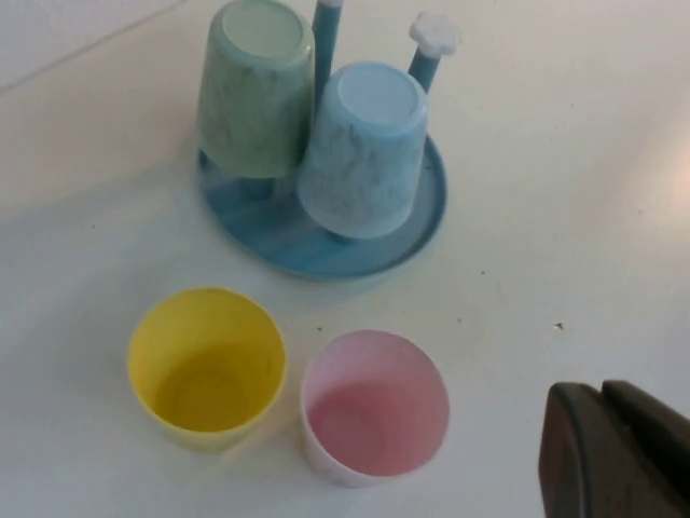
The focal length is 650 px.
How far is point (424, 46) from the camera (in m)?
0.407
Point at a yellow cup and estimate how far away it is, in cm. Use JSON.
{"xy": [207, 364], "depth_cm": 41.1}
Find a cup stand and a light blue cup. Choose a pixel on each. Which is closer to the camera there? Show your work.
Cup stand: pixel (262, 215), depth ≈ 48.9 cm
Light blue cup: pixel (358, 178), depth ≈ 39.6 cm
Compare the depths: 39.6 < 48.9
Closer to the camera: light blue cup
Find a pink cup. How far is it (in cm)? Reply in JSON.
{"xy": [374, 396], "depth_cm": 40.1}
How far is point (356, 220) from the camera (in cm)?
42.6
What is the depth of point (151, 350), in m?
0.359
